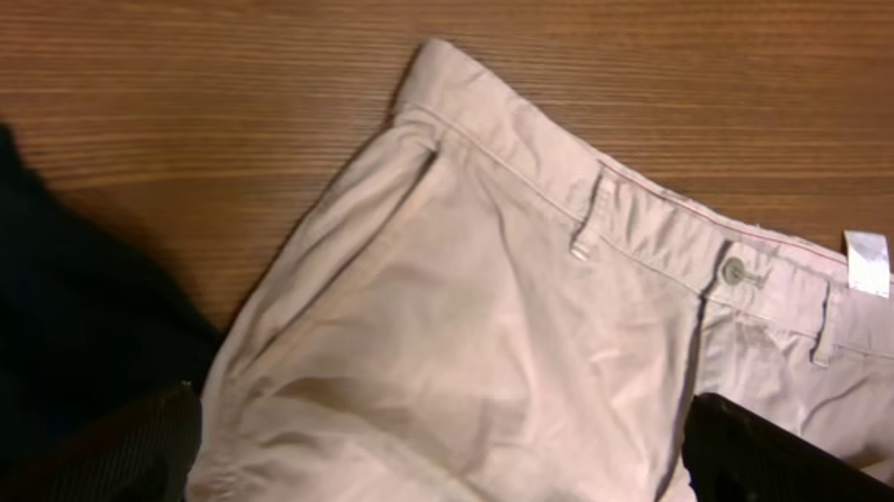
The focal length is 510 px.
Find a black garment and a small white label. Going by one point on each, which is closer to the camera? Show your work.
Black garment: at (77, 332), depth ≈ 23.1 cm
Small white label: at (869, 274), depth ≈ 35.3 cm
Compare the depths: 23.1 < 35.3
Answer: black garment
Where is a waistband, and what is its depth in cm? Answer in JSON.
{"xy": [785, 286], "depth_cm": 33.3}
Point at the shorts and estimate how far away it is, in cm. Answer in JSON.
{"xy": [500, 308], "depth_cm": 29.2}
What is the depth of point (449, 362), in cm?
28.5
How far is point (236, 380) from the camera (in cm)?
25.4
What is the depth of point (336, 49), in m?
0.272
